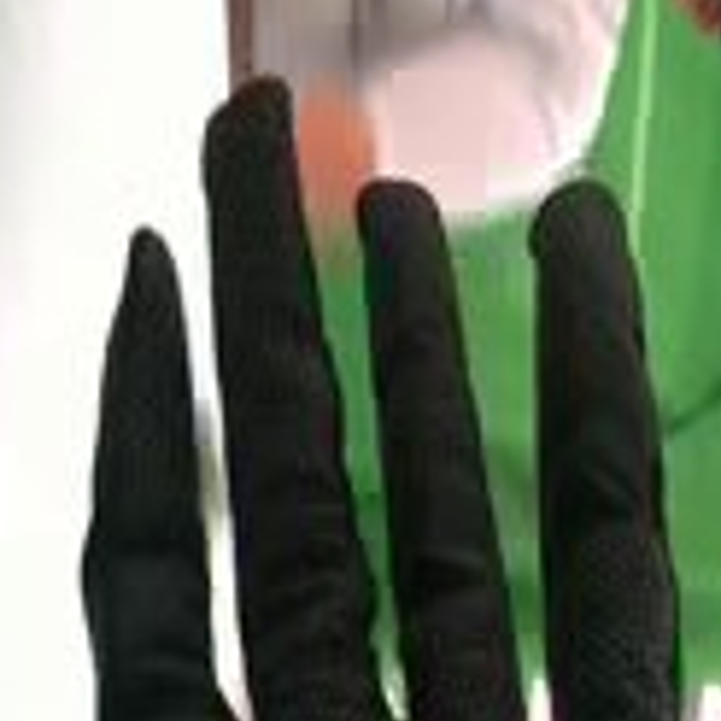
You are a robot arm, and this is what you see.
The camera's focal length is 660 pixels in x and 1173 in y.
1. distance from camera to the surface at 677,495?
52.7 in
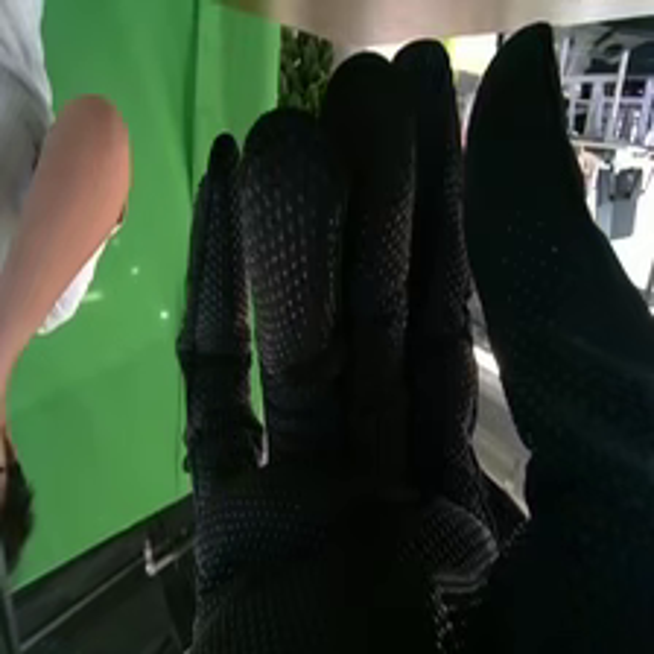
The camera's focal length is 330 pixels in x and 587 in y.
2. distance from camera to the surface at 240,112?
51.1 in
